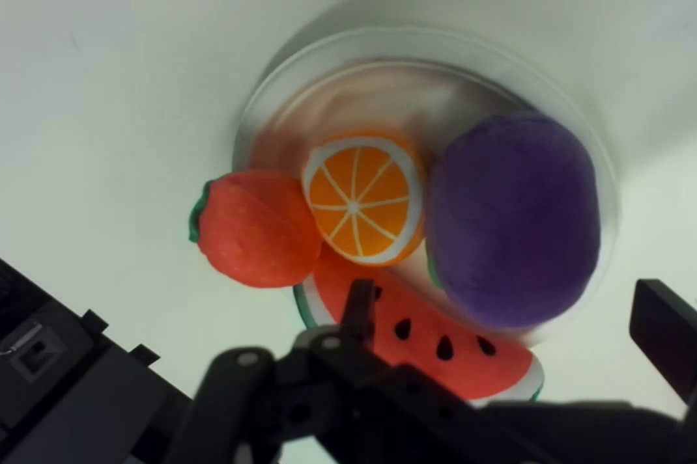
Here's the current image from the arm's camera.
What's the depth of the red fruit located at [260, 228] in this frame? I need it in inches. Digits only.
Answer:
7.4
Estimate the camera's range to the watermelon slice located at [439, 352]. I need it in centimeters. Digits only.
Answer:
22.4
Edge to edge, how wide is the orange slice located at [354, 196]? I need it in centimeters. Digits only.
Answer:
4.6
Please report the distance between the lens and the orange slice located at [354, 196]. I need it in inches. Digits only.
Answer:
7.3
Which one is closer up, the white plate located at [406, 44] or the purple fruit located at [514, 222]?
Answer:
purple fruit
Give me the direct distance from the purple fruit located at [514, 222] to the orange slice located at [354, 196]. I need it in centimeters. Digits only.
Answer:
6.3
